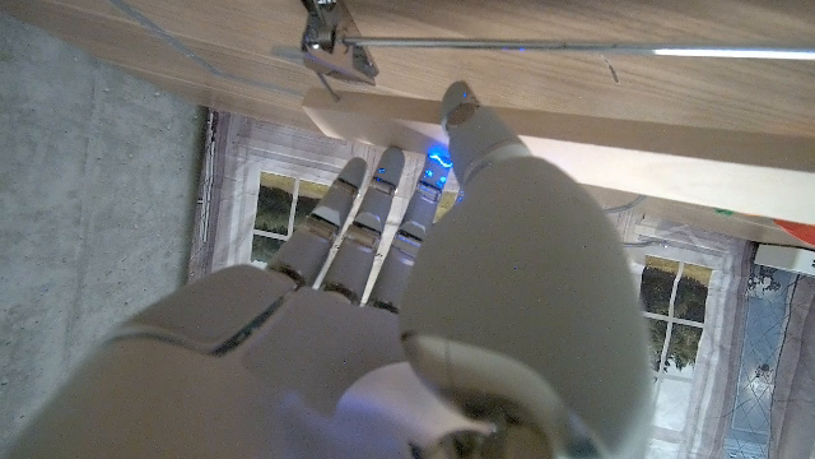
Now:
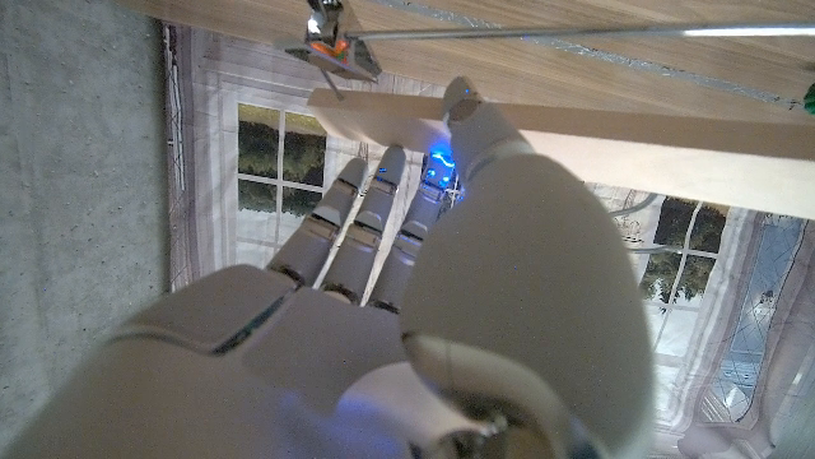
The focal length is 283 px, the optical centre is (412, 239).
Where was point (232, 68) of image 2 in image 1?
[259, 144]
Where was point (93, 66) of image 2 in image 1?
[150, 143]
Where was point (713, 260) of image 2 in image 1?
[700, 330]
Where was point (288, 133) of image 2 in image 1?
[300, 197]
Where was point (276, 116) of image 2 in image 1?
[292, 183]
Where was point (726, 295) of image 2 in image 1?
[718, 366]
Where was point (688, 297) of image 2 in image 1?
[679, 367]
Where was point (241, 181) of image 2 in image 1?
[255, 236]
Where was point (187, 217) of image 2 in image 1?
[205, 265]
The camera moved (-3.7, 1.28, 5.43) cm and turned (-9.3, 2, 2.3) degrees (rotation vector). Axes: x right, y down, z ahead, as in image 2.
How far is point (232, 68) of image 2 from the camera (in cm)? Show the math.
Match in image 1: (259, 144)
Lens distortion: small, but non-square pixels can throw off triangulation
Depth by eye ≈ 50.7 cm
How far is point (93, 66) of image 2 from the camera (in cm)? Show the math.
Match in image 1: (150, 143)
Lens distortion: small, but non-square pixels can throw off triangulation
Depth by eye ≈ 43.3 cm
